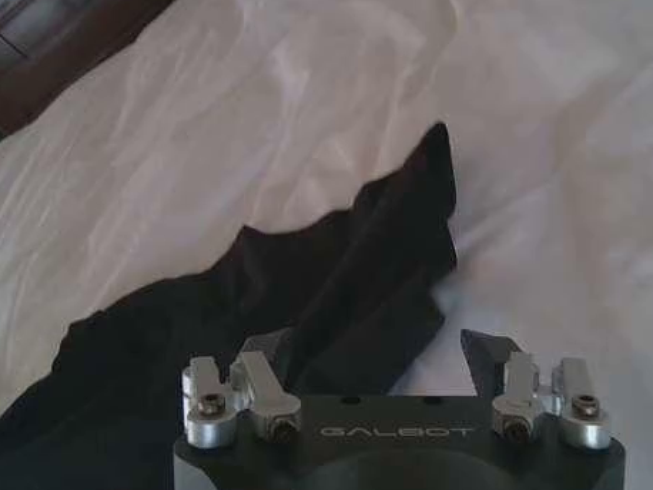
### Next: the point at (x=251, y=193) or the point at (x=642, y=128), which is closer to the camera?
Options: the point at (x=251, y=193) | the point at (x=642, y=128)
the point at (x=642, y=128)

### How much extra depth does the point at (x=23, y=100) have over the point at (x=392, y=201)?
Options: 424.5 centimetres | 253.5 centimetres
253.5 centimetres

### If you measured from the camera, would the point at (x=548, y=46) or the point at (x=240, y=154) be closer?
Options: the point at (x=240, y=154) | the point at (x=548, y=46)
the point at (x=548, y=46)

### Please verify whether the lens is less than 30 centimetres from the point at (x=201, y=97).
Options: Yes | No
No

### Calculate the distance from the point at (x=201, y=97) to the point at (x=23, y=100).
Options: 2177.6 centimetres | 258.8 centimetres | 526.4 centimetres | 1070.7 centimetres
258.8 centimetres

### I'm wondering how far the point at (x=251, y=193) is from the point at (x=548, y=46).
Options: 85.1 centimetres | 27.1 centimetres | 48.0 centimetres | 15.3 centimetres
27.1 centimetres

